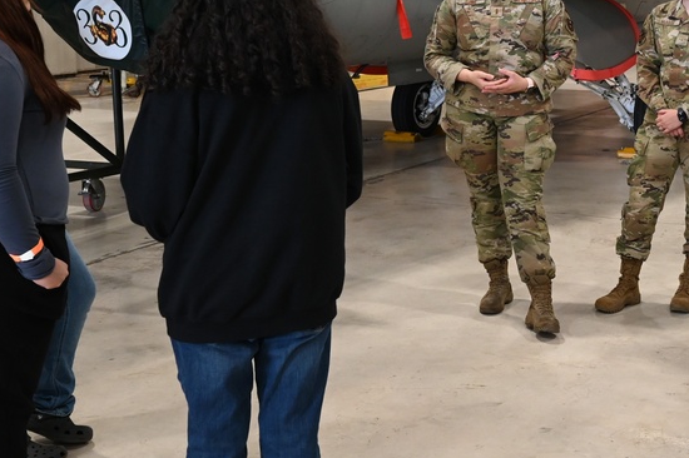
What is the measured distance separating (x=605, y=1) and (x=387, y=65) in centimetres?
281

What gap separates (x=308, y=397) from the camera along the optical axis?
261 cm

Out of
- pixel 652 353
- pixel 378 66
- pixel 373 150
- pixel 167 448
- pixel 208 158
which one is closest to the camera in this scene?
pixel 208 158

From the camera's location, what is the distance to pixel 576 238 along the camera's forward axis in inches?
275

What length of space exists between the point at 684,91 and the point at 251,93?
3.30 m

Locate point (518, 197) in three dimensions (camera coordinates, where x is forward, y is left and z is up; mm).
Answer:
(5065, -808, 148)

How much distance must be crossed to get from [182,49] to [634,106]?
8320mm

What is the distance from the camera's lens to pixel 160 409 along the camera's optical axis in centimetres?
427

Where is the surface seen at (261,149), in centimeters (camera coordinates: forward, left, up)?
(242, 18, 18)

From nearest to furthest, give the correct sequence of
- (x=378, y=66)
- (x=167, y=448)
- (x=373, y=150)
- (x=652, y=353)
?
(x=167, y=448) < (x=652, y=353) < (x=378, y=66) < (x=373, y=150)

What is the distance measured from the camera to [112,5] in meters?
6.73

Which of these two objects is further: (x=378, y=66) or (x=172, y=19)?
(x=378, y=66)

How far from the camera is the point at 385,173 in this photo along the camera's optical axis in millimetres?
9553

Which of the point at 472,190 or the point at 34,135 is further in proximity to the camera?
the point at 472,190

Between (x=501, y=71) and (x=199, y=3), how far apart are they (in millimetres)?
2779

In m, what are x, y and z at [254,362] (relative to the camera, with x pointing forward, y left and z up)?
(2.69, 0.22, -0.33)

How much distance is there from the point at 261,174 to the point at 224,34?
0.32 m

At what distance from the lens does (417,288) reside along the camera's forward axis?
5925mm

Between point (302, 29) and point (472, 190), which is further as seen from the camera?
point (472, 190)

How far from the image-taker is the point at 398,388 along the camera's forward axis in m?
4.44

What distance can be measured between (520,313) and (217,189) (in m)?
3.29

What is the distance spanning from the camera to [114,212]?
27.0 feet

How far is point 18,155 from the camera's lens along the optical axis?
279 centimetres
